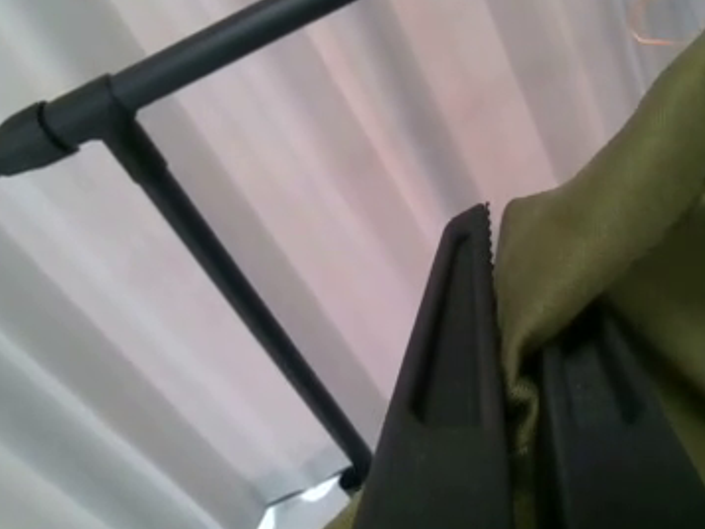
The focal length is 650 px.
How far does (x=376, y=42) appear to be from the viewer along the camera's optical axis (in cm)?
106.1

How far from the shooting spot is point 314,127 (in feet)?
3.735

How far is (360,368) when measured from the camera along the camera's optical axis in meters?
1.452

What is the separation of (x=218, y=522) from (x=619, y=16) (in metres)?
1.376

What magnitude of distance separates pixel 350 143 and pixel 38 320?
65.9cm

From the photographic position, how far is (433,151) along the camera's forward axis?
1176 millimetres

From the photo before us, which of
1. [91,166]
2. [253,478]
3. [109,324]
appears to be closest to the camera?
[91,166]

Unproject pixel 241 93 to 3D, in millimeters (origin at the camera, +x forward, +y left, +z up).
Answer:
(1099, 180, 286)

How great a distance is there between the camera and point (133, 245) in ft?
3.988

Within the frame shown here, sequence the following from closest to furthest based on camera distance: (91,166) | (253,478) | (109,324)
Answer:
(91,166) < (109,324) < (253,478)

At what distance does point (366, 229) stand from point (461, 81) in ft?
1.113

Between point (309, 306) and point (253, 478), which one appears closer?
point (309, 306)

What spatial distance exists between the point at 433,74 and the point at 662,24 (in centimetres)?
42.1

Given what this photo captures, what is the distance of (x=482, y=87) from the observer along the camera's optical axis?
1.119m

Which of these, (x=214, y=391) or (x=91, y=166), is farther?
(x=214, y=391)

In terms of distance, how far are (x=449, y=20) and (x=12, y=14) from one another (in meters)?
0.655

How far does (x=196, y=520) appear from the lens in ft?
5.138

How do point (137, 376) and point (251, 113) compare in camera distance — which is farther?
point (137, 376)

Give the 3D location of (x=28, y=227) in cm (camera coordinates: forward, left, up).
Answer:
(118.4, 54.8, 6.4)

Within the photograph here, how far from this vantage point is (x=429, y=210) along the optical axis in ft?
4.076

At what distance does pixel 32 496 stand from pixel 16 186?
696 millimetres

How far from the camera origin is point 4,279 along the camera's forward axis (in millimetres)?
1217

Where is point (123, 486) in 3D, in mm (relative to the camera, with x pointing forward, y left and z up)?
(1472, 484, -478)
